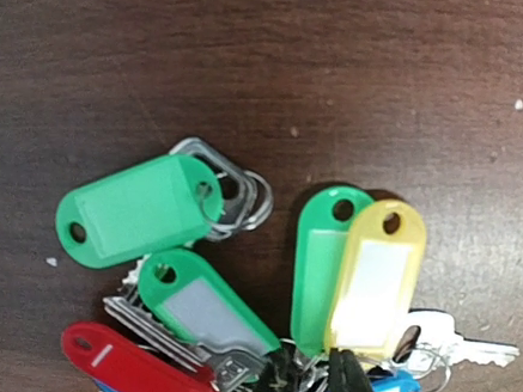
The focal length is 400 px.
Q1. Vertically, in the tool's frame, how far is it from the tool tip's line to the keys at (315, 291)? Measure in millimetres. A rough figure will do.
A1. 13 mm up.

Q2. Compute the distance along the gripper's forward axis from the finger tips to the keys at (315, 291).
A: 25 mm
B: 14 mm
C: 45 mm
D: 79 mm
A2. B

